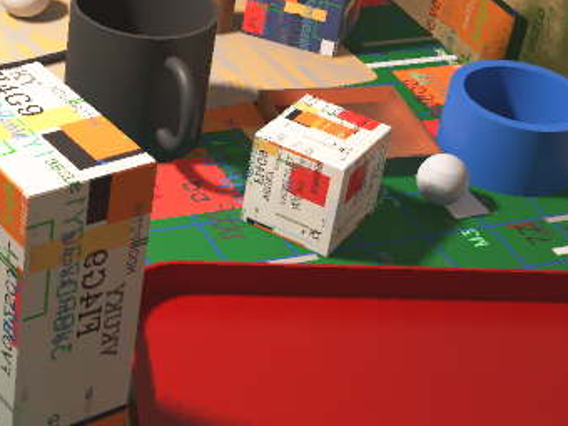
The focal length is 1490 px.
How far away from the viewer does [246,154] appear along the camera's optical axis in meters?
0.955

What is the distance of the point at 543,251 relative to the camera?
913mm

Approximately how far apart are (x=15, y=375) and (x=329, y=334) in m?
0.232

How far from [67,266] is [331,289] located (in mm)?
258

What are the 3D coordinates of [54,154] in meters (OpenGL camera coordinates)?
(-0.093, 0.024, -0.598)

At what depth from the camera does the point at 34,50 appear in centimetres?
102.8

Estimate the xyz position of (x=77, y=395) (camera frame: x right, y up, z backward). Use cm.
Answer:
(-9.1, -8.0, -65.0)

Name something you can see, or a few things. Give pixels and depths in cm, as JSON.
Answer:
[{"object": "box", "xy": [25, 276], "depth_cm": 59.1}]

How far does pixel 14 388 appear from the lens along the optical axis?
2.040 feet

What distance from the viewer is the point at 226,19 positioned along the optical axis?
1.086 metres

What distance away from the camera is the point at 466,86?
996 millimetres

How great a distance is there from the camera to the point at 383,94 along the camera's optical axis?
1033 mm

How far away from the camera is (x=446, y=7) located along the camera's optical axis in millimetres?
1553
